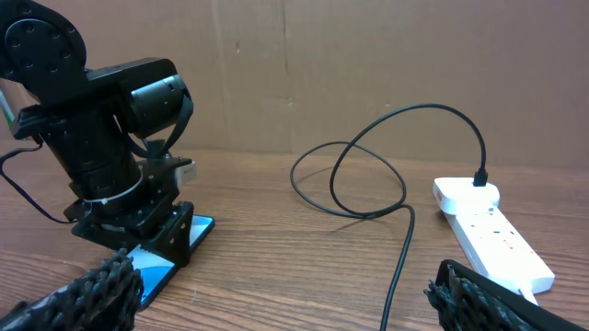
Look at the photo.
remaining fingertip advance to the phone (centimetres): 18.4
sideways offset of the phone from fingertips (centimetres; use signs: + is right): -15.2
